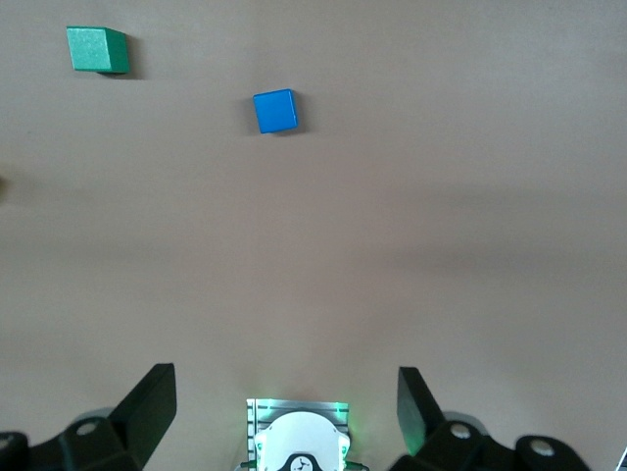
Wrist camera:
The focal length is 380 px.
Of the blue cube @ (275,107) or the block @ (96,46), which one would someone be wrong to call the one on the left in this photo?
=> the blue cube
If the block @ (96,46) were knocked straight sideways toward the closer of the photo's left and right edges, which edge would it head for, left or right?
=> left
